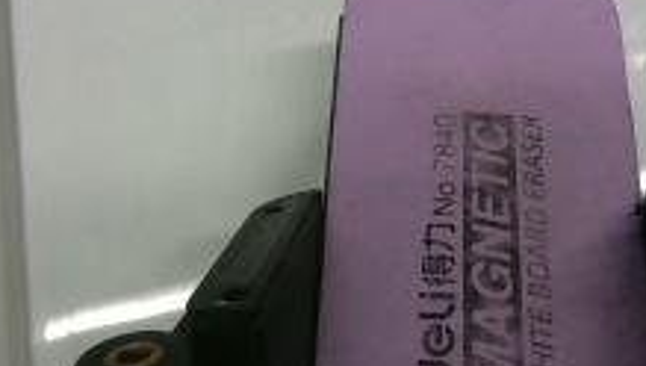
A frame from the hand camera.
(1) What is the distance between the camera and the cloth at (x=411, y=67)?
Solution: Not in the image.
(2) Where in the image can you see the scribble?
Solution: Not in view.
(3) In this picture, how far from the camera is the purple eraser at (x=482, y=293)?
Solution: 8.3 cm.
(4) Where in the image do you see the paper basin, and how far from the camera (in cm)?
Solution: Not in view.
